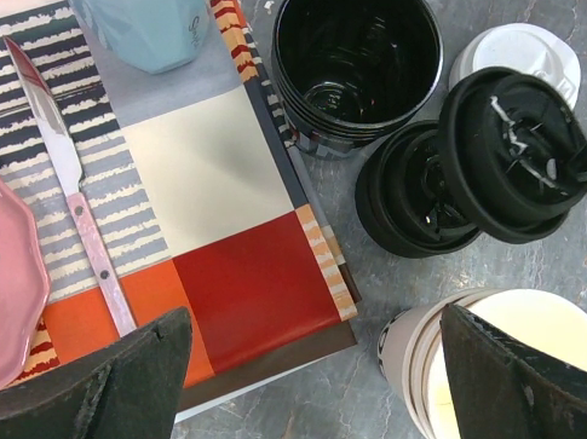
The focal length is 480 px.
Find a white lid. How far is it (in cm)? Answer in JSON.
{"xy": [530, 52], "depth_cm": 34.1}
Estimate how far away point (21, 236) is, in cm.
30.5
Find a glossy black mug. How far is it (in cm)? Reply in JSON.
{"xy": [356, 51], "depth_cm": 29.9}
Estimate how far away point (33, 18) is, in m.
0.323
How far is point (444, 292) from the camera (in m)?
0.353
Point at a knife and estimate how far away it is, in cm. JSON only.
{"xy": [73, 182], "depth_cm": 32.0}
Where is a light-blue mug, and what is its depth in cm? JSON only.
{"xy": [138, 7], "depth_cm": 24.1}
